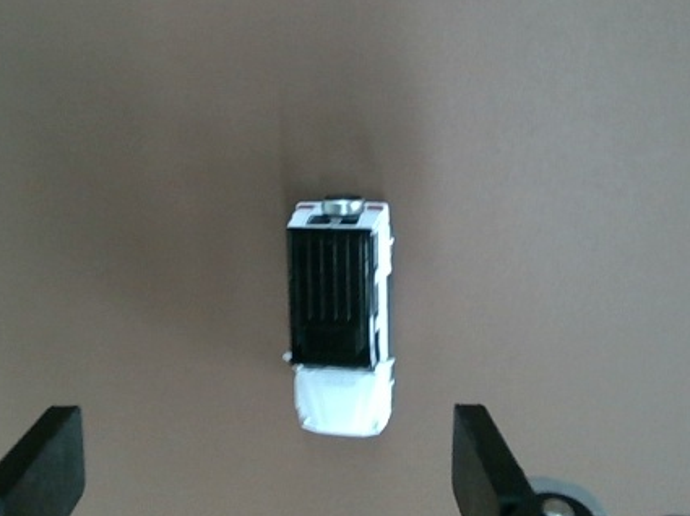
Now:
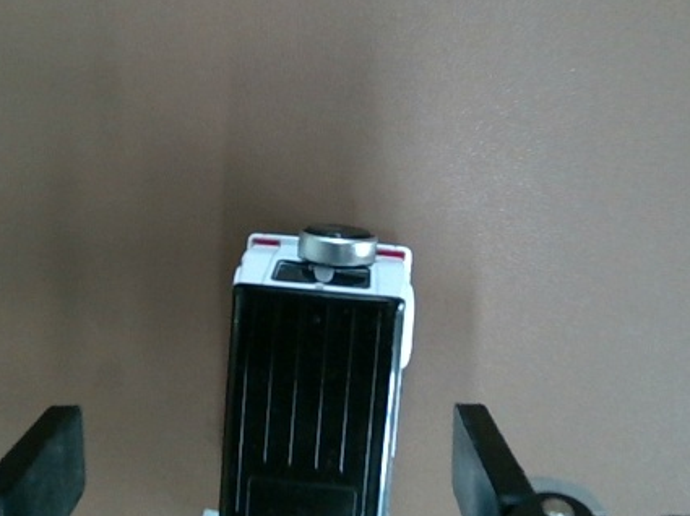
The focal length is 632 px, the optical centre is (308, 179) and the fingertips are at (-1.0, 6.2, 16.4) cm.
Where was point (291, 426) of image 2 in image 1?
[322, 301]
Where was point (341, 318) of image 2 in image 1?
[341, 241]
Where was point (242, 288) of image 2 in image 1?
[290, 230]
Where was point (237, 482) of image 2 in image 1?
[297, 330]
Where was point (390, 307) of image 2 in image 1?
[366, 233]
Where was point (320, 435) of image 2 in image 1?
[337, 303]
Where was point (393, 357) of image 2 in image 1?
[373, 261]
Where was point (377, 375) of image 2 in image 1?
[363, 270]
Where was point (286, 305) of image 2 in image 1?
[313, 236]
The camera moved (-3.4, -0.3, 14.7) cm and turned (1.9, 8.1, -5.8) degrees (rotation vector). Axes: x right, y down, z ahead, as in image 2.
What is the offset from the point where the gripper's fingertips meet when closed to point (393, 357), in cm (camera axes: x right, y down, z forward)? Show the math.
Match in image 1: (373, 261)
Lens distortion: small
Without the rotation = (373, 261) rotated by (-1.9, -8.1, 5.8) degrees = (274, 284)
Parallax in x = 274 - 393 = -119 px
Pixels from centre = 274 - 308 = -34 px
Depth = (focal length * move right - pixels from centre * move ahead) / parallax = (632 * (-3.4) - (-34) * 14.7) / (-119) = (-2148.8 - (-499.8)) / (-119) = -1649 / (-119) = 13.9 cm
Right of the camera = (x - centre x) * depth / focal length = (393 - 308) * 13.9 / 632 = 1.9 cm
Down from the camera = (y - centre y) * depth / focal length = (357 - 179) * 13.9 / 632 = 3.9 cm
From the fingertips = (right, down, depth) - fingertips = (1.9, 3.9, 13.9) - (-1.0, 6.2, 16.4) = (2.9, -2.3, -2.5) cm
Between the fingers? no
